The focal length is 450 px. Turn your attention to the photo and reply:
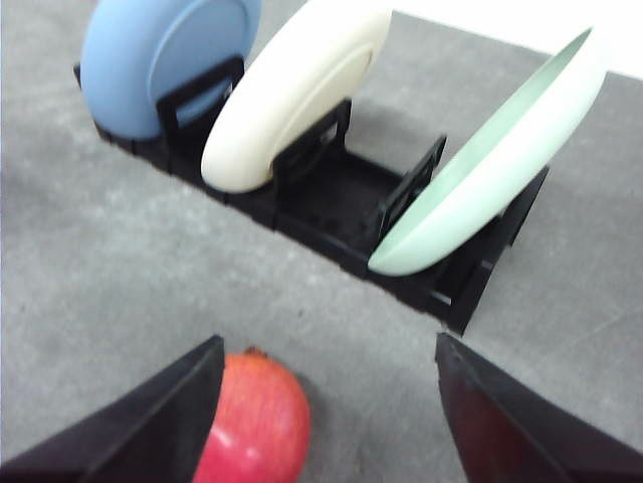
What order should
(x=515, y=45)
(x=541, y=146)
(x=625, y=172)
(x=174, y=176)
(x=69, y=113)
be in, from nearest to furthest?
(x=541, y=146)
(x=174, y=176)
(x=625, y=172)
(x=69, y=113)
(x=515, y=45)

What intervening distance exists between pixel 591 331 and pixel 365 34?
266 mm

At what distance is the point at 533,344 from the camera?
0.33m

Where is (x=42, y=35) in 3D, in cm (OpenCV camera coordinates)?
(-38.9, -27.7, 61.5)

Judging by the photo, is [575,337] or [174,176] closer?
[575,337]

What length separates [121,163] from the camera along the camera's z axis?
0.44m

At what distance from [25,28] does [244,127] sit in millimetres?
547

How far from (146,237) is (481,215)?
0.28 metres

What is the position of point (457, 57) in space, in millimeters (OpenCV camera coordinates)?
(169, -242, 607)

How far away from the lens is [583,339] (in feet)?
1.09

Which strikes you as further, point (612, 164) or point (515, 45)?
point (515, 45)

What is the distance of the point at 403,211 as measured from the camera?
1.237 ft

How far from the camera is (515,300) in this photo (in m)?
0.35

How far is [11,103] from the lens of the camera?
50.7 cm

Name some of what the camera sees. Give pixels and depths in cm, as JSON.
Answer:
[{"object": "pomegranate", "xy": [256, 424], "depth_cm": 21.6}]

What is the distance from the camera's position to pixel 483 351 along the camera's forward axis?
323 mm

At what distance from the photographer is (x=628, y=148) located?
488mm

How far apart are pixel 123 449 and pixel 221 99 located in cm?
44.1
